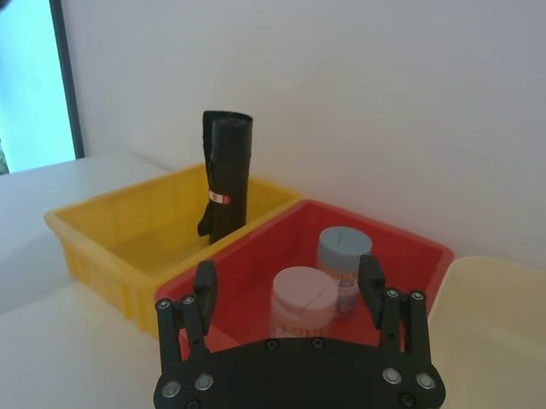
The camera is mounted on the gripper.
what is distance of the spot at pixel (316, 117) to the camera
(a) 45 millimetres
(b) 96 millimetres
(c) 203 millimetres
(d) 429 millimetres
d
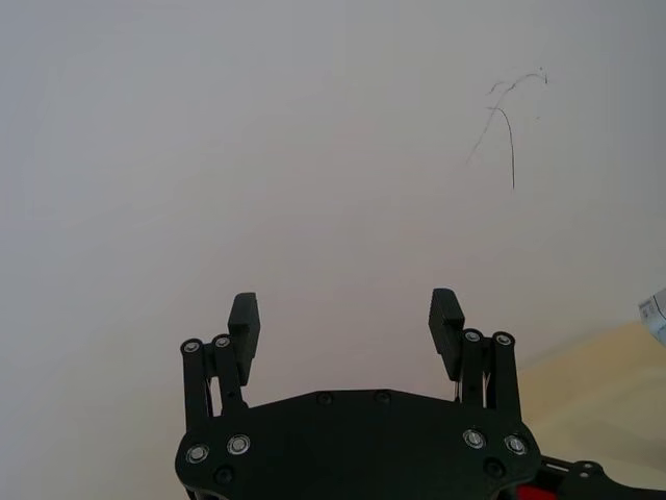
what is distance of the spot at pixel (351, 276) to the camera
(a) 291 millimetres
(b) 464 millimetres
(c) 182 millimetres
b
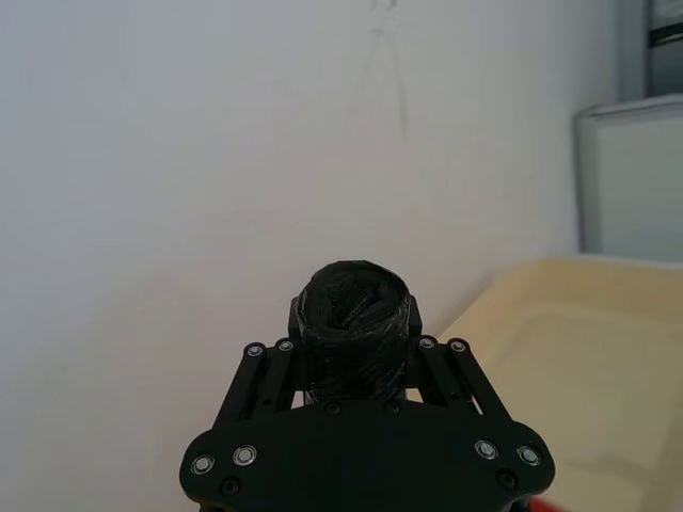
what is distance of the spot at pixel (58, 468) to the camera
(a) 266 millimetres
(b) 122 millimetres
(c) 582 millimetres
a
